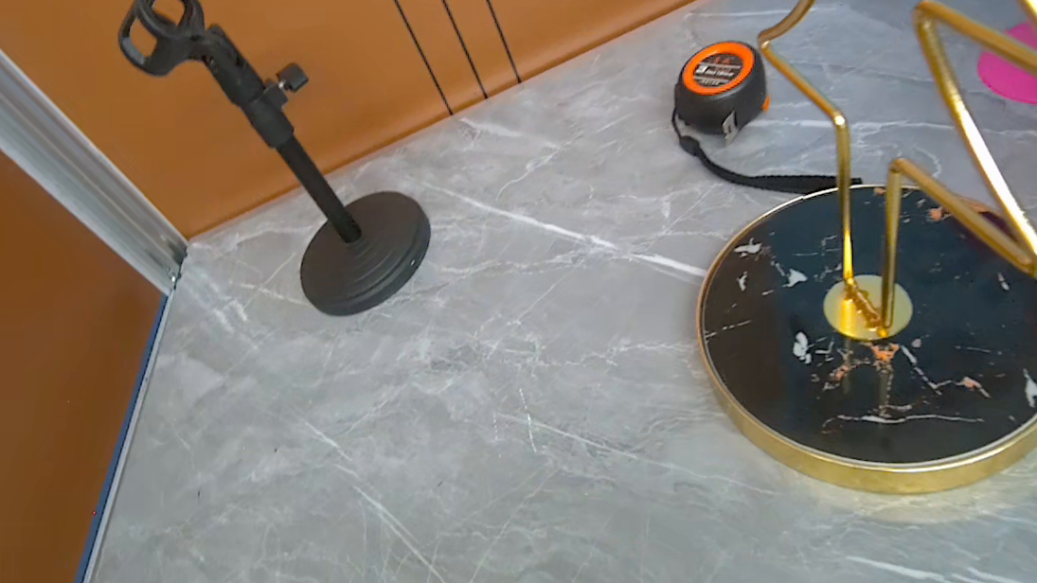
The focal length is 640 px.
In this image, is the black-and-orange gadget at (719,95) narrower than 4.2 centimeters? Answer in JSON.
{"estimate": false}

Roughly how far is the black-and-orange gadget at (719,95) from the black clamp stand at (366,252) in the actual scene? (Unit: cm) Roughly is fine. Answer in JSON.
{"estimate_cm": 27}

Say which is more distant from the camera: the black-and-orange gadget at (719,95) or the black clamp stand at (366,252). Answer in JSON.
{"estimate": "black clamp stand"}

